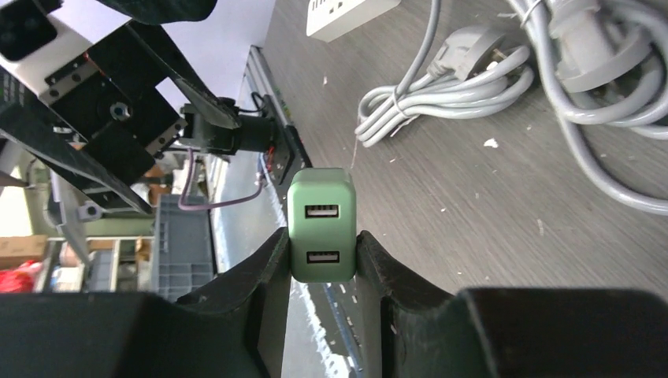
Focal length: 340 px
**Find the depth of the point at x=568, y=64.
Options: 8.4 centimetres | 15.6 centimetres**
15.6 centimetres

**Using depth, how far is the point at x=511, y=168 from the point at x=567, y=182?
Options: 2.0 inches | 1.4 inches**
1.4 inches

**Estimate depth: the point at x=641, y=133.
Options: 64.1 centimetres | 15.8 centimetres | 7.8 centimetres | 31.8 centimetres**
15.8 centimetres

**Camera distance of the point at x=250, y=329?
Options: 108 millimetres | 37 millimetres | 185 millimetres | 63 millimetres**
63 millimetres

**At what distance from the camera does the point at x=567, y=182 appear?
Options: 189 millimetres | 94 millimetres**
189 millimetres

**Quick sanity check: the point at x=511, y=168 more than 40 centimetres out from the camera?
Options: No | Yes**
No

